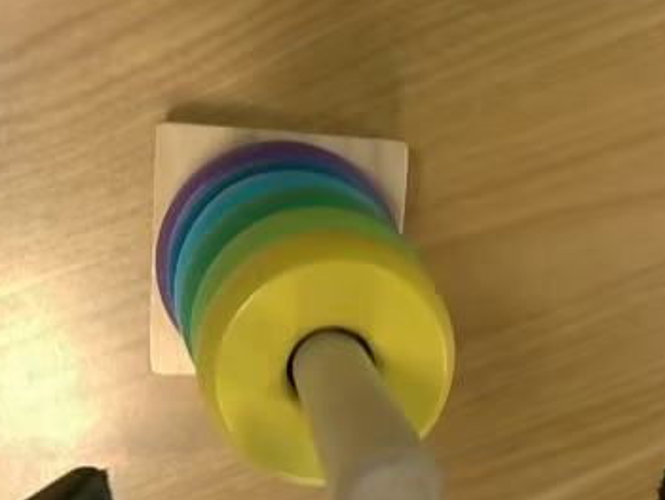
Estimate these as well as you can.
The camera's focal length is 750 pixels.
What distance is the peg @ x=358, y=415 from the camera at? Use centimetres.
10.9

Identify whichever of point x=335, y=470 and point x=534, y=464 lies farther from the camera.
point x=534, y=464

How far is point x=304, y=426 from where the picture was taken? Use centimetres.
14.0

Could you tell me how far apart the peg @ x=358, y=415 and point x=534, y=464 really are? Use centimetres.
22.2

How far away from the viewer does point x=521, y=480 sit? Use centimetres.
30.6

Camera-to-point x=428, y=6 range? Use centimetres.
26.3

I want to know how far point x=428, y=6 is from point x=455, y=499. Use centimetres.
19.4

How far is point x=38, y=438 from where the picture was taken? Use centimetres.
27.1

